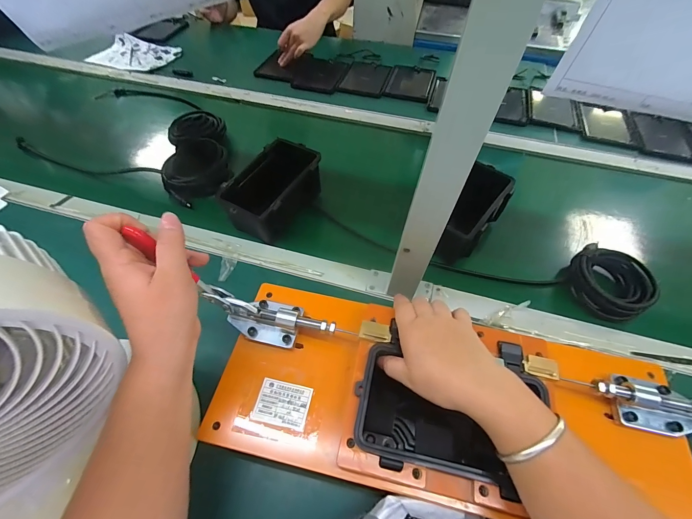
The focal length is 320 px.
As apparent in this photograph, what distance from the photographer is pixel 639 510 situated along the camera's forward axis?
0.21 meters

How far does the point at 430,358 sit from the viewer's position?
0.28 metres

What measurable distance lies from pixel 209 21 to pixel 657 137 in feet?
4.40

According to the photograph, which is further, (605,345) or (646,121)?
(646,121)

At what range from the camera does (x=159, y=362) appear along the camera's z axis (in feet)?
0.80

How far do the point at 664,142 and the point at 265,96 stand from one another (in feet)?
3.04

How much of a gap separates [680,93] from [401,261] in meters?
0.27

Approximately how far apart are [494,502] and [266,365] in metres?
0.24

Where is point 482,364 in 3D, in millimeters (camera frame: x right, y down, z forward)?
(116, 89, 272)

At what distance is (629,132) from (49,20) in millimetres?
1023

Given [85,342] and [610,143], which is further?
[610,143]

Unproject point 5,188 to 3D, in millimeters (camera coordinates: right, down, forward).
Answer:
(-635, -132, 597)

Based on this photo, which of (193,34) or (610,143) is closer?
(610,143)

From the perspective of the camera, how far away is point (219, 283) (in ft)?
1.62

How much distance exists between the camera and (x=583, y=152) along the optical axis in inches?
27.99

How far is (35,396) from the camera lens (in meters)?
0.22

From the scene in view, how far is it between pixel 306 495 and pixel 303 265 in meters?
0.30

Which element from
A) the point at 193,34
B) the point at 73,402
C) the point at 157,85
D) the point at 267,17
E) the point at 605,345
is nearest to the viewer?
the point at 73,402

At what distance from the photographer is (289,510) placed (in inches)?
13.40

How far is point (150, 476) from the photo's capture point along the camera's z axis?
0.25 m

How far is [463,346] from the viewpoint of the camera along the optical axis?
284 mm

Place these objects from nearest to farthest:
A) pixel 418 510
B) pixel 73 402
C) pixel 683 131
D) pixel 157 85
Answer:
pixel 73 402 → pixel 418 510 → pixel 683 131 → pixel 157 85

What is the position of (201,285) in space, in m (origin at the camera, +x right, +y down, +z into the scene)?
(-0.147, 0.026, 0.327)
